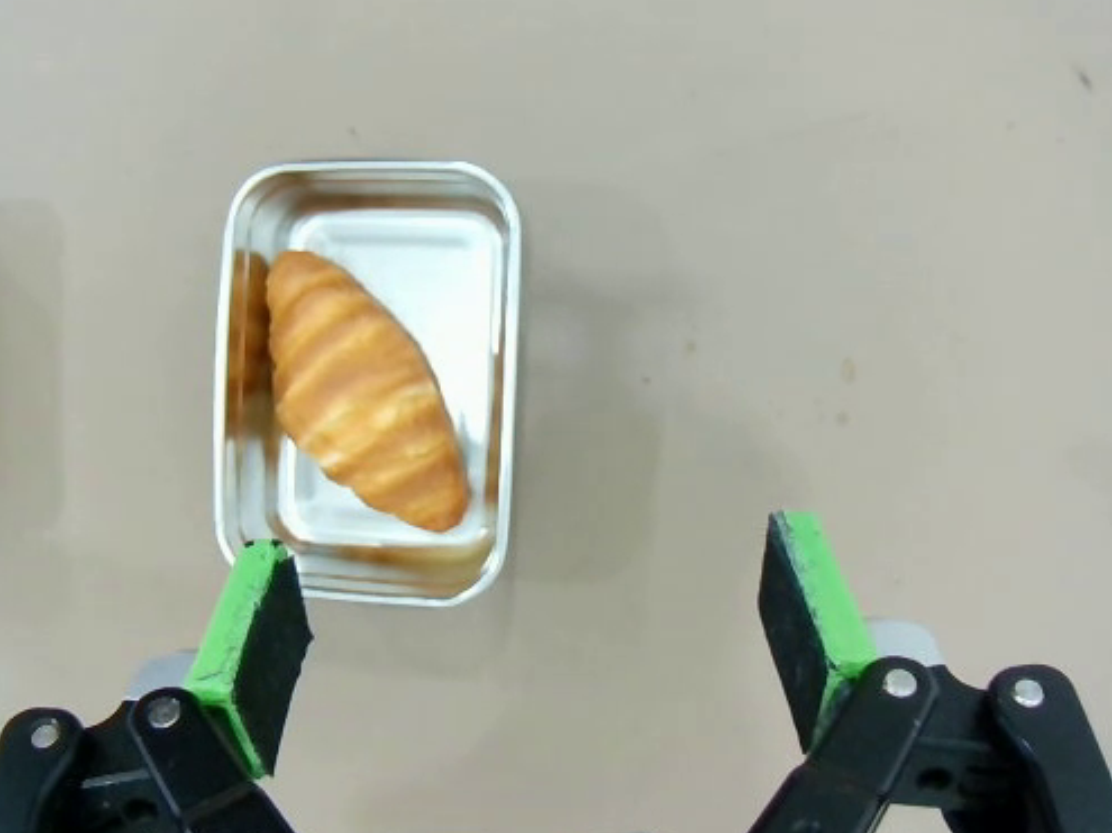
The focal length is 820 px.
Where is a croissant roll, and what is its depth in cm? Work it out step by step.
Position in the image: (353, 385)
Opposite edges: (267, 294), (464, 513)
Size in the image = sqrt((464 - 267)^2 + (513 - 294)^2) = 295 px
True size ≈ 13.5 cm
Depth = focal length * true size / size in the image = 820 * 13.5 / 295 = 37.5 cm
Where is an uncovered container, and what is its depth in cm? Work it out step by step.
Position in the image: (423, 230)
Opposite edges: (356, 597), (373, 162)
Size in the image = sqrt((373 - 356)^2 + (597 - 162)^2) = 435 px
True size ≈ 19.8 cm
Depth = focal length * true size / size in the image = 820 * 19.8 / 435 = 37.3 cm
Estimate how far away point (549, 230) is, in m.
0.39
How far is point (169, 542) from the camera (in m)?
0.40
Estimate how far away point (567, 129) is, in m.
0.38
